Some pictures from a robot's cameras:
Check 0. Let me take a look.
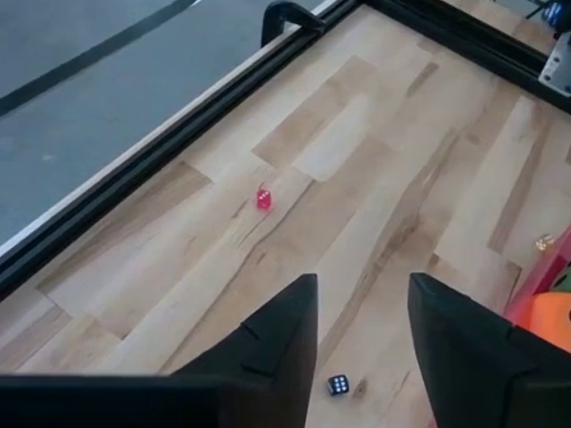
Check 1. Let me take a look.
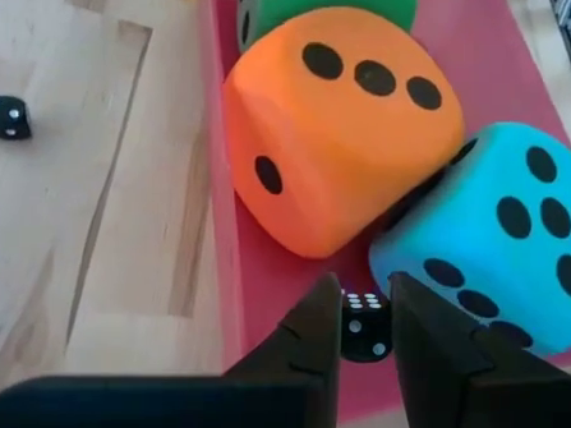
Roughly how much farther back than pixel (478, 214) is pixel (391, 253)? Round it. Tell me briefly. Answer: I'd say 3 centimeters.
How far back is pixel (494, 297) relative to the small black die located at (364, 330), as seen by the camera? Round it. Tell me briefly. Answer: I'd say 5 centimeters.
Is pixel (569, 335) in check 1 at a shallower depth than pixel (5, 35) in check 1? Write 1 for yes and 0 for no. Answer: 1
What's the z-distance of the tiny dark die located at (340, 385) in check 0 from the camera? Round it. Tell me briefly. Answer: Somewhere near 32 centimeters.
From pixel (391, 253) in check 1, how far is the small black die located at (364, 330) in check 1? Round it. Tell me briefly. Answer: Looks like 8 centimeters.
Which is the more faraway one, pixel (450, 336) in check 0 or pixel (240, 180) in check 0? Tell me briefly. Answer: Pixel (240, 180) in check 0, by depth.
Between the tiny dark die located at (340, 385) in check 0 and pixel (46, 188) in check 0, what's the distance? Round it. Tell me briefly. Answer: About 135 centimeters.
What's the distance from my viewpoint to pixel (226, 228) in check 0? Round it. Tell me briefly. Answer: Its depth is about 40 centimeters.
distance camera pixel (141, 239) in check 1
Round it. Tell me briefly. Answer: I'd say 19 centimeters.
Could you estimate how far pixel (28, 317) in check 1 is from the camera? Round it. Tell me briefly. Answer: Roughly 16 centimeters from the viewpoint.
